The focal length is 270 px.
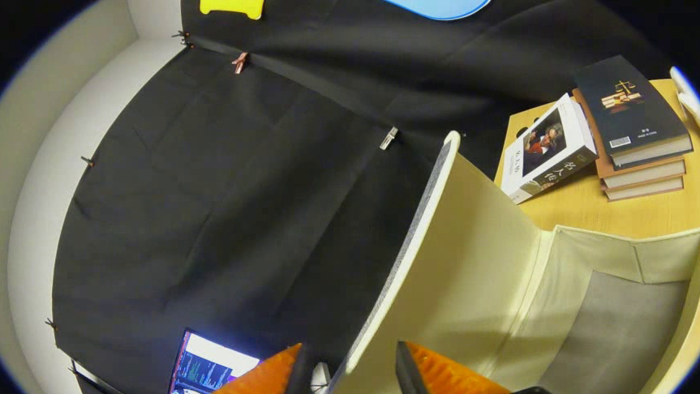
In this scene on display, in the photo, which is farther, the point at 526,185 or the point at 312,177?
the point at 312,177

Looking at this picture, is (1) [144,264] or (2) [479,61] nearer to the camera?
(2) [479,61]

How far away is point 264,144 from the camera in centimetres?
94.3

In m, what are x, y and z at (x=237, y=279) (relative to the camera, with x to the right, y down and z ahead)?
(-0.395, 0.314, 0.823)

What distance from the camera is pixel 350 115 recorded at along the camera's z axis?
3.384ft

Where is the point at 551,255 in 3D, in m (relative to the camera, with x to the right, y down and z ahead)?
(0.217, 0.062, 0.221)

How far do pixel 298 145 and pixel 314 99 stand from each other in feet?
0.813

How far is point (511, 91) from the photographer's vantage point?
0.632 metres

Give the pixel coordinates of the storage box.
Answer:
(606, 316)

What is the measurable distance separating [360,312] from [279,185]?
0.607m

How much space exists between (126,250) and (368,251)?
952mm

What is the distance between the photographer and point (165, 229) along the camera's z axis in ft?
2.620

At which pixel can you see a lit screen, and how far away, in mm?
(204, 365), 565 mm

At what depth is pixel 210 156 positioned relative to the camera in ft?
2.935

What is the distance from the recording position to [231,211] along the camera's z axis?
2.815ft

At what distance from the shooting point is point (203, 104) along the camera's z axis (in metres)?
0.927

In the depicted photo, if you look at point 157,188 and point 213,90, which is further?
point 213,90

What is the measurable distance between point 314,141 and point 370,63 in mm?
391

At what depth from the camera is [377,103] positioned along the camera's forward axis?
0.991 m
